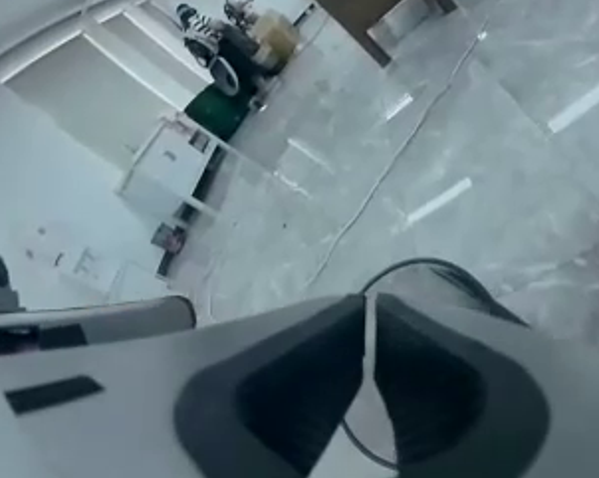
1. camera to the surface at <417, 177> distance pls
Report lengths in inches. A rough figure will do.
30 inches
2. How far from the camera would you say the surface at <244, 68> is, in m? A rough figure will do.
3.07 meters
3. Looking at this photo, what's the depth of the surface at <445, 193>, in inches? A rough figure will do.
26 inches
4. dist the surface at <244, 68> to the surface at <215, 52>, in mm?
386 millimeters
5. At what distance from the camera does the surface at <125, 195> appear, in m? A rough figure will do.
2.76 meters
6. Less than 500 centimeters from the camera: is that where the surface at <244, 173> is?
Yes
